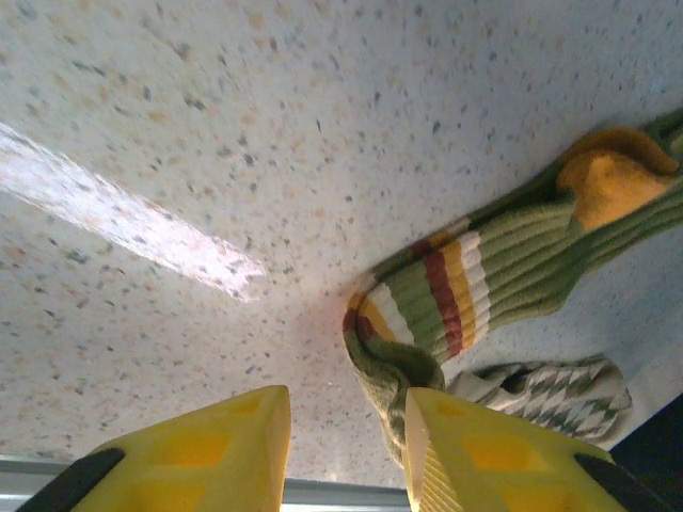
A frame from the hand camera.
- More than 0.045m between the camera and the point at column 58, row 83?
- yes
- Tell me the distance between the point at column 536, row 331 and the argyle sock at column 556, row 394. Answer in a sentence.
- As the crow flies, the point at column 536, row 331 to the argyle sock at column 556, row 394 is 0.112m.
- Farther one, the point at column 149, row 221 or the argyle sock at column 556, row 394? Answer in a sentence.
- Between the argyle sock at column 556, row 394 and the point at column 149, row 221, the one that lies farther from the camera is the argyle sock at column 556, row 394.
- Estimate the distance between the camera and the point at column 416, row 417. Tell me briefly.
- The depth of the point at column 416, row 417 is 0.078m.
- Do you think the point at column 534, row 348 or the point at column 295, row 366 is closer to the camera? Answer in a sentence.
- From the camera's viewpoint, the closer of the point at column 534, row 348 and the point at column 295, row 366 is the point at column 295, row 366.
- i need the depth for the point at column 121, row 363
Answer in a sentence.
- Relative to the camera, the point at column 121, row 363 sits at a depth of 0.149m.
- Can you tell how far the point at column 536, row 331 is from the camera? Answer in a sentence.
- Relative to the camera, the point at column 536, row 331 sits at a depth of 0.279m.
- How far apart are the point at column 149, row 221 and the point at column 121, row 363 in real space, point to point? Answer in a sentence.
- Going straight from the point at column 149, row 221 to the point at column 121, row 363 covers 0.060m.
